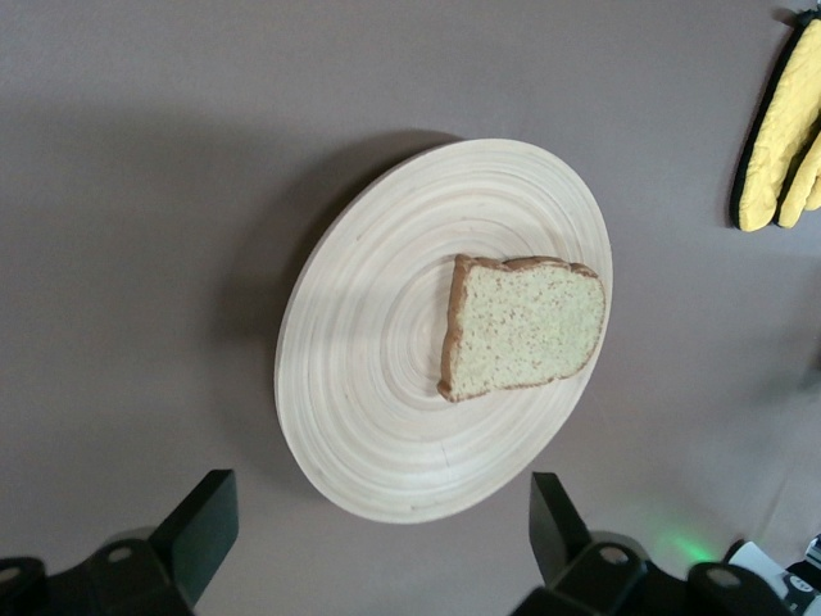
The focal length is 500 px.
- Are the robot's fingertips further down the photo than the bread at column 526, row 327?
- yes
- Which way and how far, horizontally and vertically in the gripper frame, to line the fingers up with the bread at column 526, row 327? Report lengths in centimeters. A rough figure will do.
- right 10 cm, up 3 cm
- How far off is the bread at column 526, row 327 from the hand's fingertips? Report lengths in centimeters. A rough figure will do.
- about 26 cm
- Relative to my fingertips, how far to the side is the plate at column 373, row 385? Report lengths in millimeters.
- left 20 mm
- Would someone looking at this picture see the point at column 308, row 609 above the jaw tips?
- no
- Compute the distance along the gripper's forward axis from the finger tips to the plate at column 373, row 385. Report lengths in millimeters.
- about 202 mm
